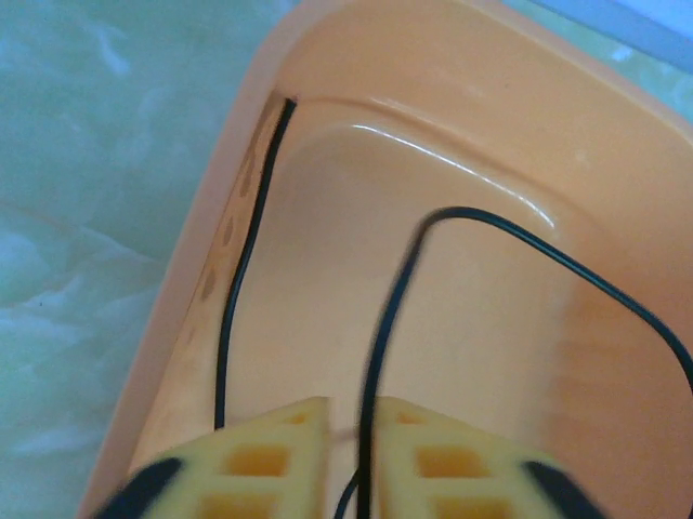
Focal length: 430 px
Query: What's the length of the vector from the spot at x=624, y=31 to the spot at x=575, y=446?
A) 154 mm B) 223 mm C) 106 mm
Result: B) 223 mm
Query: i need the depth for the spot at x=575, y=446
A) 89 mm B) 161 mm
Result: B) 161 mm
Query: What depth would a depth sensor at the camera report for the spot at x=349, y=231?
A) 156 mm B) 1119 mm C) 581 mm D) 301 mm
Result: A) 156 mm
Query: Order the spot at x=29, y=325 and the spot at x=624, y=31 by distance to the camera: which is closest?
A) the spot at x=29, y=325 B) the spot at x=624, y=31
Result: A) the spot at x=29, y=325
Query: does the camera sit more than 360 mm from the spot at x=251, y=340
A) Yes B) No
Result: B) No
